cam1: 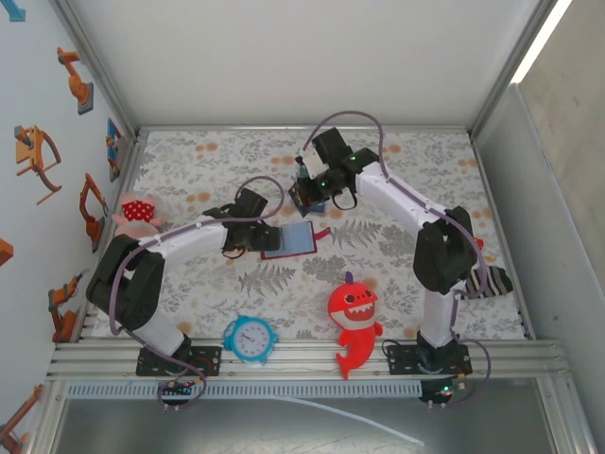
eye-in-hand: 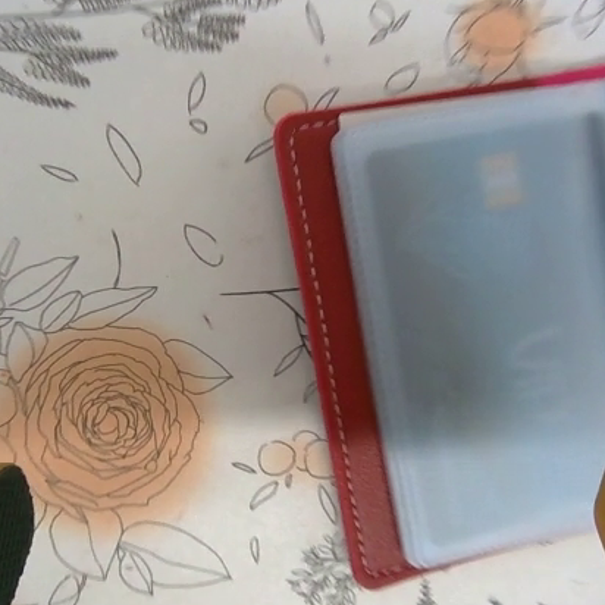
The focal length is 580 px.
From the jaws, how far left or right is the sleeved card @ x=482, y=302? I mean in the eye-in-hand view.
Right: 3.6 cm
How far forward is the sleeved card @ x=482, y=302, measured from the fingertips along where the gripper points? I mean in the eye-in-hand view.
3.8 cm
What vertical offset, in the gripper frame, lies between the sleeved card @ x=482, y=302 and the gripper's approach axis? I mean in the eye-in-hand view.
Up: 1.4 cm
